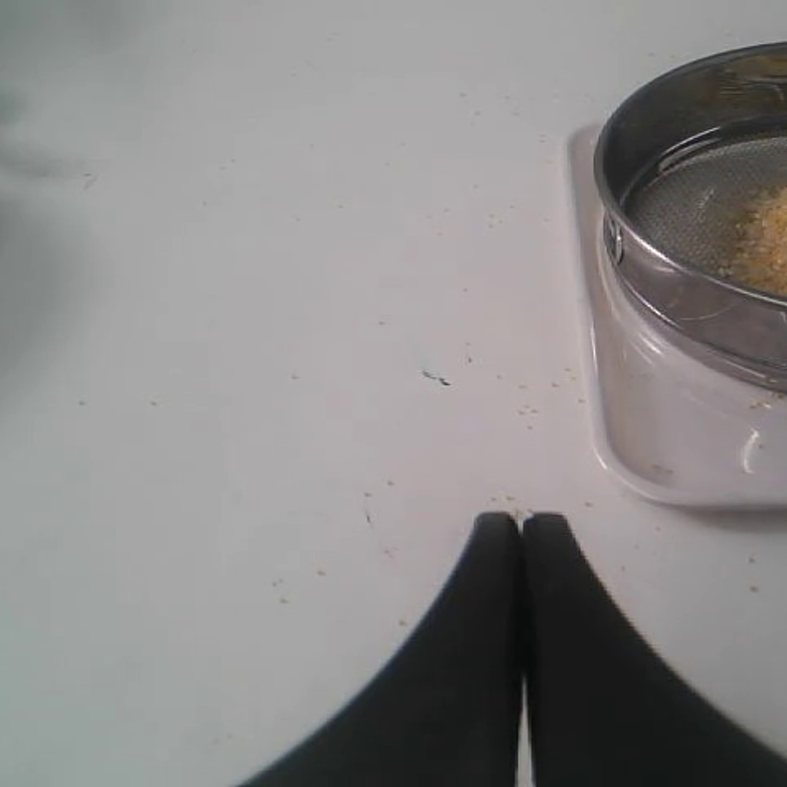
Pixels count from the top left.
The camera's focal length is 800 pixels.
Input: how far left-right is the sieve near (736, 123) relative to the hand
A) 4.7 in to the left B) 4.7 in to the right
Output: B
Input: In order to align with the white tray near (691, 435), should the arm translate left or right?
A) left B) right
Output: B
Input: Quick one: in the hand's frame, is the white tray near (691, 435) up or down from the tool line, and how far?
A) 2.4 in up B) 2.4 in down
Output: B
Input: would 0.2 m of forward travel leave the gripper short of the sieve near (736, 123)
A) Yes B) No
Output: A
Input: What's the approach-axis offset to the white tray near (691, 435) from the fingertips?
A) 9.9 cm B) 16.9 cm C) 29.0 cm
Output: B
